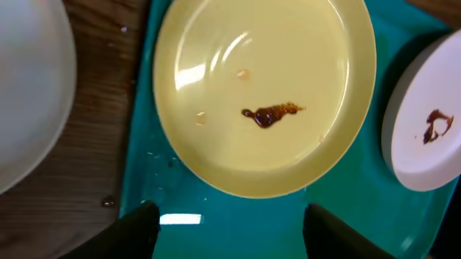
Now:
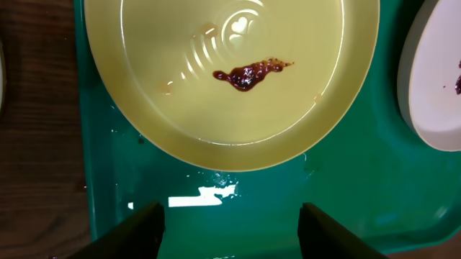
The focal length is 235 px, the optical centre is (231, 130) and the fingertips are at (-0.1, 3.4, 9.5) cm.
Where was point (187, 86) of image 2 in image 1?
[219, 119]
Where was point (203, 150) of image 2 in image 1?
[224, 175]
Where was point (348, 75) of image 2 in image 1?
[348, 122]
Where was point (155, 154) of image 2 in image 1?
[180, 177]
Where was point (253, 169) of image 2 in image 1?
[263, 197]
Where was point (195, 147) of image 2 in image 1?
[218, 172]
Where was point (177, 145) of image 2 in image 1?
[204, 168]
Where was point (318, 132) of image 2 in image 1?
[320, 168]
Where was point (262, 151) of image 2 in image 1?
[272, 181]
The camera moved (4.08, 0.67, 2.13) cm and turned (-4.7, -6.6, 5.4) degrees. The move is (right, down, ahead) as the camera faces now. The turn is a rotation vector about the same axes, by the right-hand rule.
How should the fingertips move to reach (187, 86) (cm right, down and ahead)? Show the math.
In image 1: (219, 119)
Lens distortion: small
With the camera's turn undone = (219, 119) rotated by (4.7, 6.6, -5.4) degrees = (244, 99)
Parallax in x = 244 - 187 = 57 px
Pixels from centre = 244 - 231 = 13 px
Depth = (focal length * move right - pixels from centre * move ahead) / parallax = (235 * 4.08 - 13 * 2.13) / 57 = (958.8 - 27.69) / 57 = 931.11 / 57 = 16.3 cm
Right of the camera = (x - centre x) * depth / focal length = (187 - 231) * 16.3 / 235 = -3.1 cm
Down from the camera = (y - centre y) * depth / focal length = (86 - 130) * 16.3 / 235 = -3.1 cm
From the fingertips = (right, down, depth) - fingertips = (-3.1, -3.1, 16.3) - (-0.1, 3.4, 9.5) = (-3.0, -6.5, 6.8) cm
Between the fingers? no
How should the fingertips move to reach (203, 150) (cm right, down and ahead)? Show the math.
In image 1: (224, 175)
Lens distortion: small
With the camera's turn undone = (224, 175) rotated by (4.7, 6.6, -5.4) degrees = (254, 155)
Parallax in x = 254 - 203 = 51 px
Pixels from centre = 254 - 231 = 23 px
Depth = (focal length * move right - pixels from centre * move ahead) / parallax = (235 * 4.08 - 23 * 2.13) / 51 = (958.8 - 48.99) / 51 = 909.81 / 51 = 17.8 cm
Right of the camera = (x - centre x) * depth / focal length = (203 - 231) * 17.8 / 235 = -2.1 cm
Down from the camera = (y - centre y) * depth / focal length = (150 - 130) * 17.8 / 235 = 1.5 cm
From the fingertips = (right, down, depth) - fingertips = (-2.1, 1.5, 17.8) - (-0.1, 3.4, 9.5) = (-2.0, -1.9, 8.3) cm
Between the fingers? no
